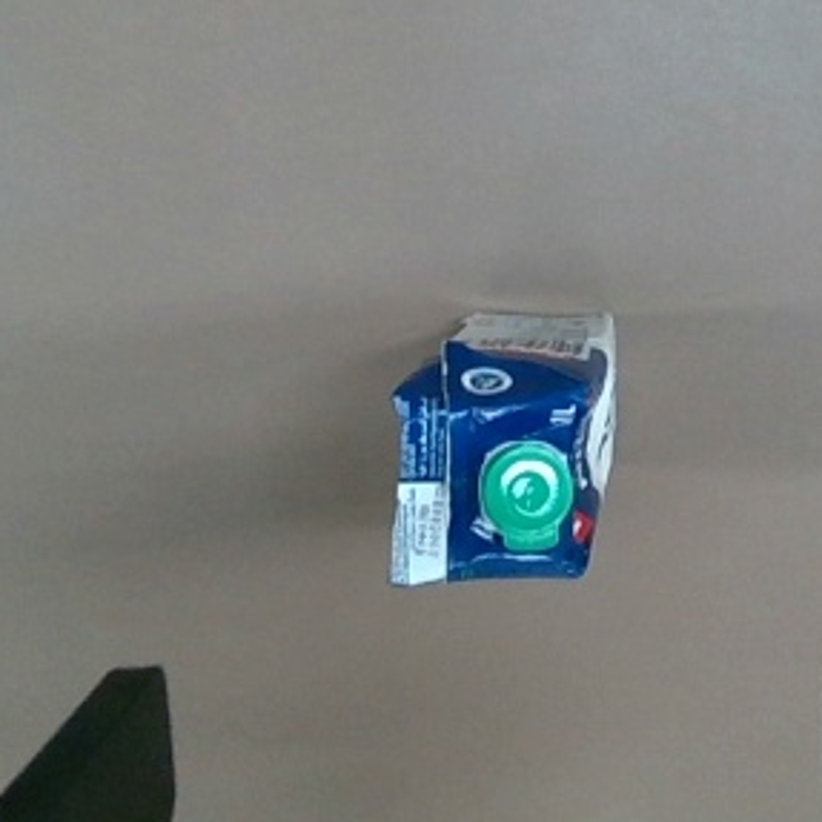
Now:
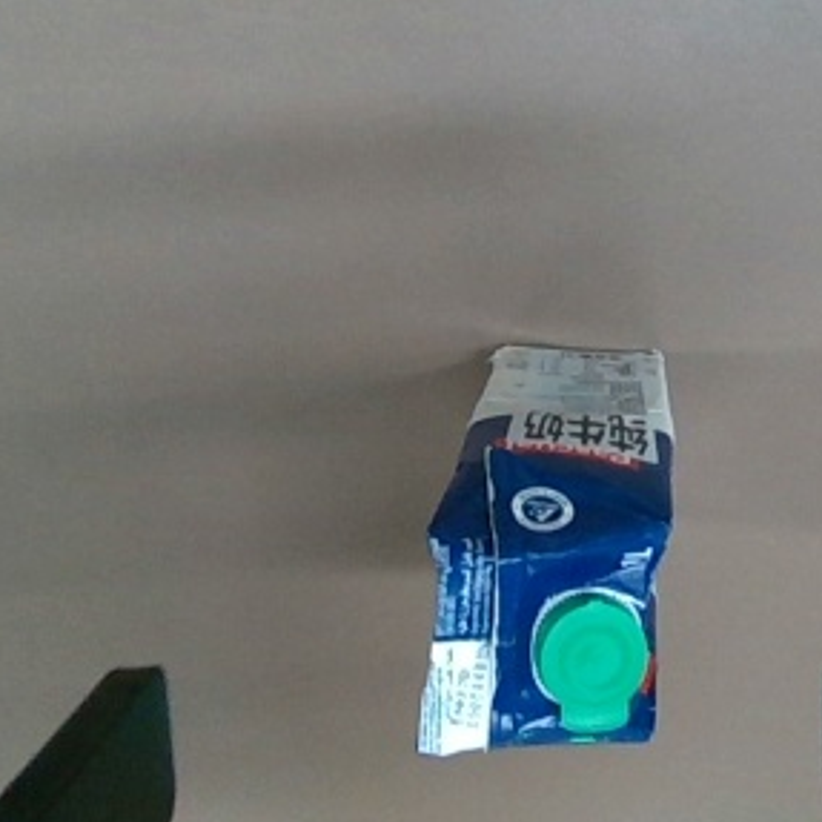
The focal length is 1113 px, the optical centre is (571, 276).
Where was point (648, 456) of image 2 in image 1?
[581, 356]
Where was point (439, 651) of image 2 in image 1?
[404, 491]
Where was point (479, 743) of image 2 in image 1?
[440, 573]
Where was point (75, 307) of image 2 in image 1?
[109, 297]
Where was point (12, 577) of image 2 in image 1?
[54, 542]
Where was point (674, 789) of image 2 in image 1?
[648, 721]
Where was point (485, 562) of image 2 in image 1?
[438, 416]
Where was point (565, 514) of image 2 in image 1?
[505, 383]
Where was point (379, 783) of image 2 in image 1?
[381, 725]
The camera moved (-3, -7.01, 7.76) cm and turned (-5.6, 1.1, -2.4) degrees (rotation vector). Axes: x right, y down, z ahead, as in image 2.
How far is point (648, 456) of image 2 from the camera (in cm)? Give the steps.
Same point in image 1: (581, 356)
Lens distortion: small
With the camera's turn undone = (581, 356) rotated by (5.6, -1.1, 2.4) degrees = (559, 247)
Parallax in y = 247 − 456 = -209 px
Pixels from centre = 247 − 276 = -29 px
Depth = (focal length × move down − pixels from centre × move ahead) ÷ parallax = (1113 × (-7.01) − (-29) × 7.76) ÷ (-209) = (-7802.13 − (-225.04)) ÷ (-209) = -7577.09 ÷ (-209) = 36.3 cm
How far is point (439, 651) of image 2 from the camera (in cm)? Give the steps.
Same point in image 1: (404, 491)
Lens distortion: small
With the camera's turn undone = (404, 491) rotated by (5.6, -1.1, 2.4) degrees = (378, 373)
Parallax in y = 373 − 651 = -278 px
Pixels from centre = 373 − 276 = 97 px
Depth = (focal length × move down − pixels from centre × move ahead) ÷ parallax = (1113 × (-7.01) − 97 × 7.76) ÷ (-278) = (-7802.13 − 752.72) ÷ (-278) = -8554.85 ÷ (-278) = 30.8 cm
